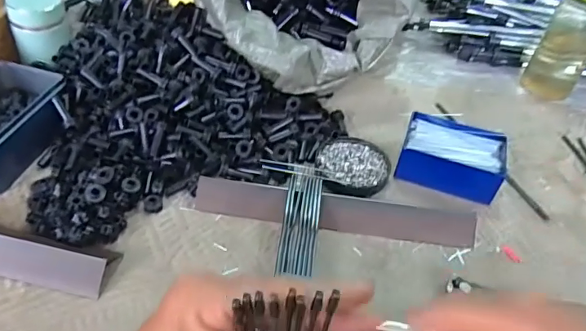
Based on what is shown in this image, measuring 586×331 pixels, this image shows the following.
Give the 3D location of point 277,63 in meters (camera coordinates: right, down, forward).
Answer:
(-0.019, -0.121, 0.560)

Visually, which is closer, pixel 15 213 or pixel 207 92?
pixel 15 213

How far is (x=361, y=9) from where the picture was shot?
2.135 feet

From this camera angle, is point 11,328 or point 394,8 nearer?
point 11,328

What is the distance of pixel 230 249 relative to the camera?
17.88 inches

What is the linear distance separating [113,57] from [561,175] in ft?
1.854

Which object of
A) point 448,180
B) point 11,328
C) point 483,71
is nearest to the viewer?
point 11,328

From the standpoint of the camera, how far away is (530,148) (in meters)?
0.638

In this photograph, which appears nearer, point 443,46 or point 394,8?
point 394,8

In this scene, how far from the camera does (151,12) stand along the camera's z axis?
60.1 centimetres

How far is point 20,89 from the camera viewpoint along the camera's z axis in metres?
0.573

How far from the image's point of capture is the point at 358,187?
1.741 feet

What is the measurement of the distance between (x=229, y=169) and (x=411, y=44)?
1.511 feet

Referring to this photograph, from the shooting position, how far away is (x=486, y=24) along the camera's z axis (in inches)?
31.30

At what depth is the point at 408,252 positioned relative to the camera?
1.547 feet

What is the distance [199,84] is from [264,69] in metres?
0.081

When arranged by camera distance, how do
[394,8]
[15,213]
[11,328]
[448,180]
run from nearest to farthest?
[11,328] → [15,213] → [448,180] → [394,8]

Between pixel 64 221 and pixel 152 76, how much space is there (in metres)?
0.199

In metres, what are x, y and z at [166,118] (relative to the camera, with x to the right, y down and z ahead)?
(-0.140, -0.052, 0.516)

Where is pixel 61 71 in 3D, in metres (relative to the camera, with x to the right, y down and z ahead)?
(-0.290, -0.118, 0.575)

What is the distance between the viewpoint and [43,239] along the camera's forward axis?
0.426 metres

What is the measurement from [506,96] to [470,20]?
158mm

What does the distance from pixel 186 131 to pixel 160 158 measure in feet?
0.136
